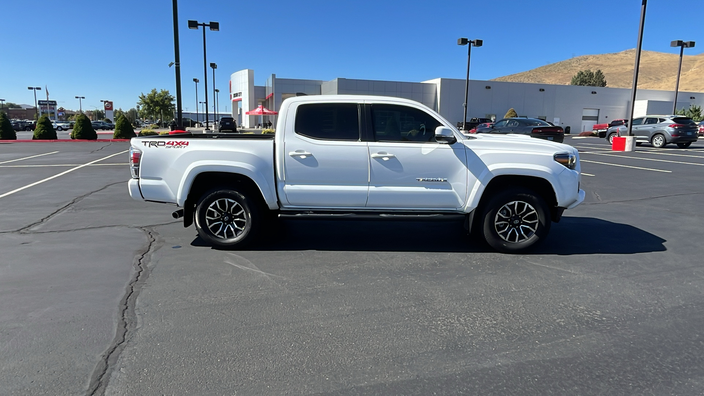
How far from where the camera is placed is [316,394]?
279 cm

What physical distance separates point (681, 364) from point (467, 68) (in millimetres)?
34609

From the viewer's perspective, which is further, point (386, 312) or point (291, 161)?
point (291, 161)

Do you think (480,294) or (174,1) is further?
(174,1)

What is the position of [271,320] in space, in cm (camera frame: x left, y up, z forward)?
(67, -102, 378)

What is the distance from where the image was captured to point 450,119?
4872 cm

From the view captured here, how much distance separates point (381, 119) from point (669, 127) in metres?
23.3

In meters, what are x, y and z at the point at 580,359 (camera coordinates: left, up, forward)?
(-1.62, -1.15, 3.22)

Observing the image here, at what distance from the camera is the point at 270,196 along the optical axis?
5574 mm

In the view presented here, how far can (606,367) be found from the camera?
3121 mm

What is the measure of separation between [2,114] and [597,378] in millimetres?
33587

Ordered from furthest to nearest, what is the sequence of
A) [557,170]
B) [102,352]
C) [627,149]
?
[627,149] > [557,170] > [102,352]

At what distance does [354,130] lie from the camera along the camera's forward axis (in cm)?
564

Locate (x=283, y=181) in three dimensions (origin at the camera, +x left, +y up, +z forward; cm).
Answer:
(85, 20, 557)

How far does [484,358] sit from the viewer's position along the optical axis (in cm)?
322

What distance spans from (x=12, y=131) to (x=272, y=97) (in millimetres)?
29865

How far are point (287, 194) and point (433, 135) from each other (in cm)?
195

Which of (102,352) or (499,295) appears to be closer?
(102,352)

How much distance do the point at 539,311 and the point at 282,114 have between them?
3.70 m

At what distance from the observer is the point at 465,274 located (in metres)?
4.94

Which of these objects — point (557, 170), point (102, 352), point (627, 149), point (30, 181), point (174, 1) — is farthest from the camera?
point (627, 149)

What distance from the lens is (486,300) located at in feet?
13.9

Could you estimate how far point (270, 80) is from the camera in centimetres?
5497
